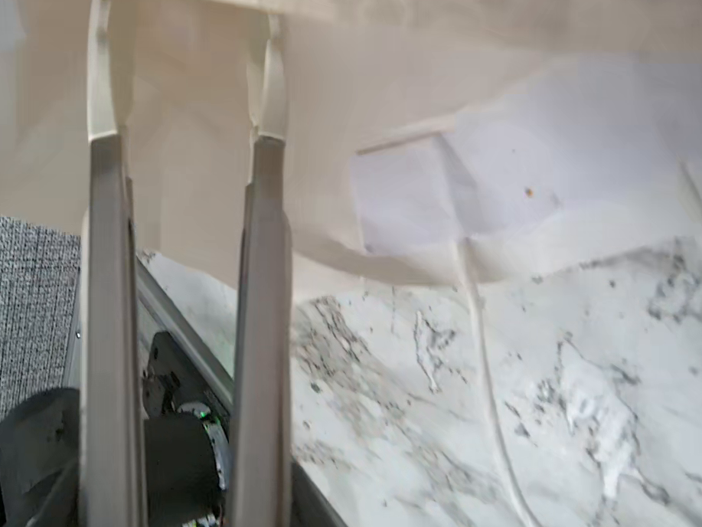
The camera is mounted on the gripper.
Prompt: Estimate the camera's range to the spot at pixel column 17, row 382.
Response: 55.7 cm

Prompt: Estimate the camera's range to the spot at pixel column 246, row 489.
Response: 7.8 cm

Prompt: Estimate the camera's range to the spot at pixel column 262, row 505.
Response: 7.7 cm

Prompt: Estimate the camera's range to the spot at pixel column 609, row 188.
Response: 20.0 cm

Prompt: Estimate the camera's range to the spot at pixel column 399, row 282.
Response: 23.9 cm

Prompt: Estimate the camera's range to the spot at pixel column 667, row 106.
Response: 18.8 cm

